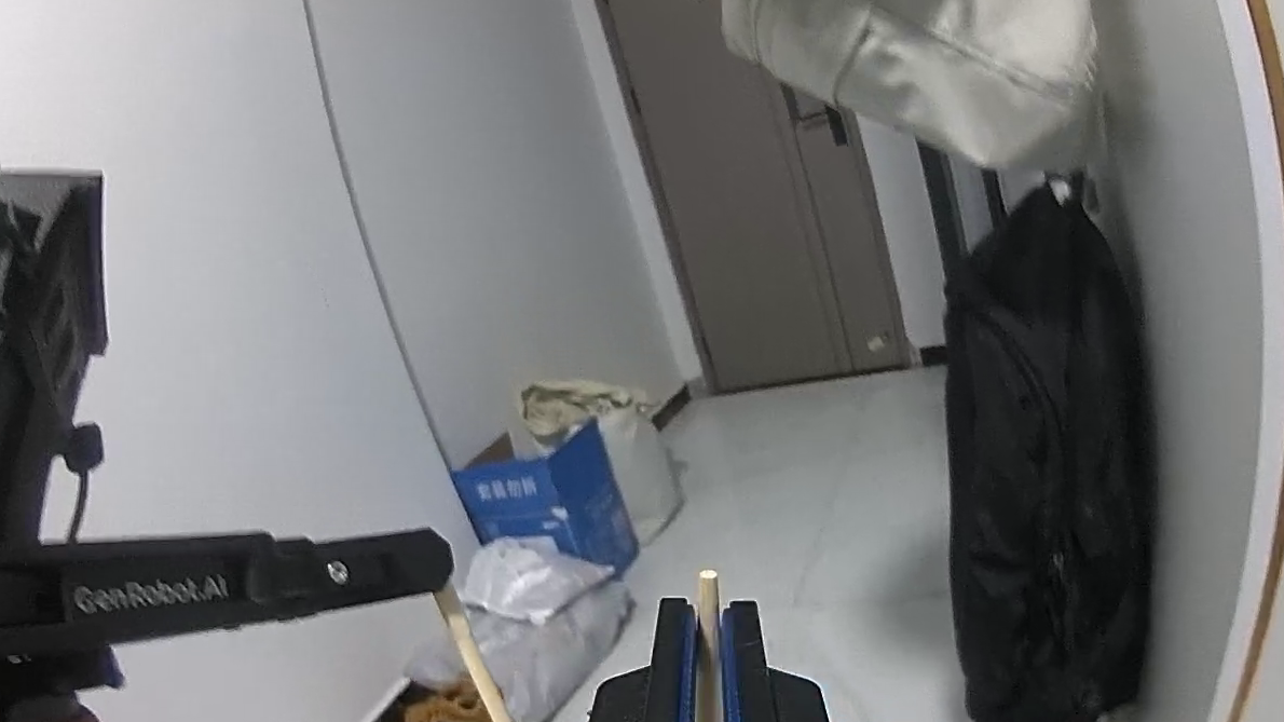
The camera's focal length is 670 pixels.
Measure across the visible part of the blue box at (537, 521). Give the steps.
True size ≈ 35.4 cm
Opposite edges: (483, 542), (619, 491)
Size in the image = √((619 - 483)² + (542 - 491)²) = 145 px
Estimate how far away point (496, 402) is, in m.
1.695
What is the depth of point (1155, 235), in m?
0.314
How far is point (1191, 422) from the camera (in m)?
0.308
